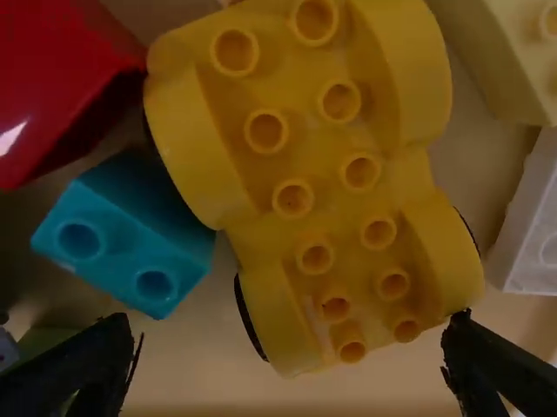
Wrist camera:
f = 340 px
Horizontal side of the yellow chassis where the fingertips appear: left
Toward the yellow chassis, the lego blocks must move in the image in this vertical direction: down.
